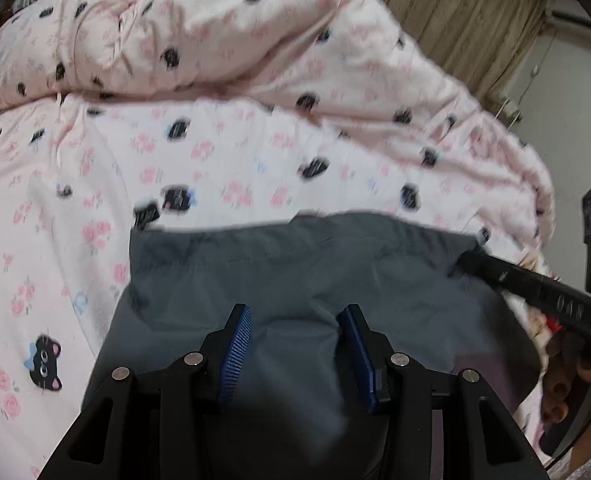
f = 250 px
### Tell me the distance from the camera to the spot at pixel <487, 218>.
About 0.314 metres.

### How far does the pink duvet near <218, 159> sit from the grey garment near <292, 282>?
About 0.169 metres.

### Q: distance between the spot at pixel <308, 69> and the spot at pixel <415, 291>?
About 0.313 metres.

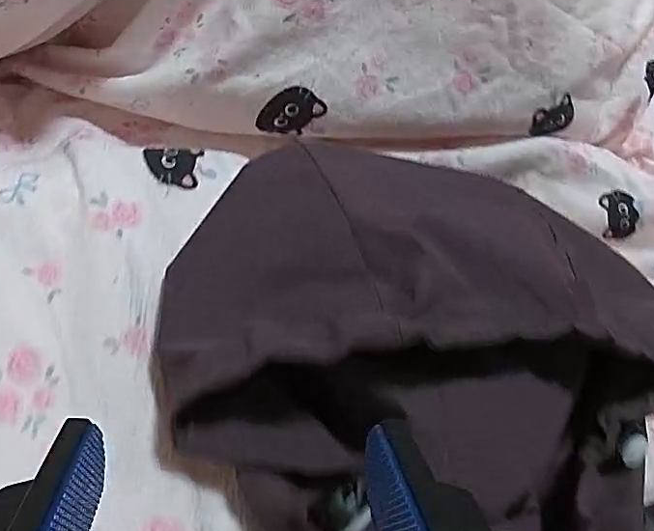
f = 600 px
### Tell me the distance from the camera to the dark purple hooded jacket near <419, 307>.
About 0.170 metres.

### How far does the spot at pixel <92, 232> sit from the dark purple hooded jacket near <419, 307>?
About 0.125 metres.

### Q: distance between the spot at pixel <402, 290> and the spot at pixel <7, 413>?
About 0.131 metres.

